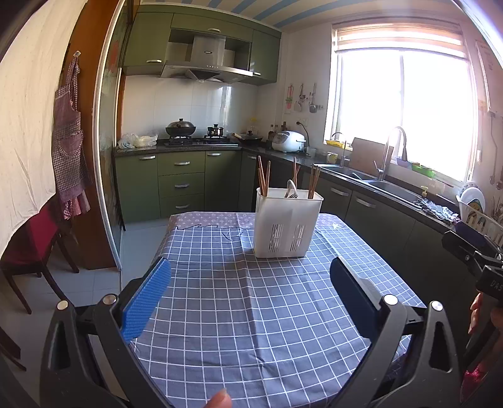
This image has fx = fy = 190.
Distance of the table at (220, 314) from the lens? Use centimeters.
29.4 centimeters
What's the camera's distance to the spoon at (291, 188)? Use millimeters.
435 millimeters
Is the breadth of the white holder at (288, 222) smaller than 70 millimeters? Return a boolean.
false
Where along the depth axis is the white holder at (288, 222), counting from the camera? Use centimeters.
41.7 centimeters
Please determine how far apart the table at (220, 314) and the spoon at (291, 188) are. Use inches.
12.0 inches
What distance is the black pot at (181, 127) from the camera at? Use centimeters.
171.0 centimeters
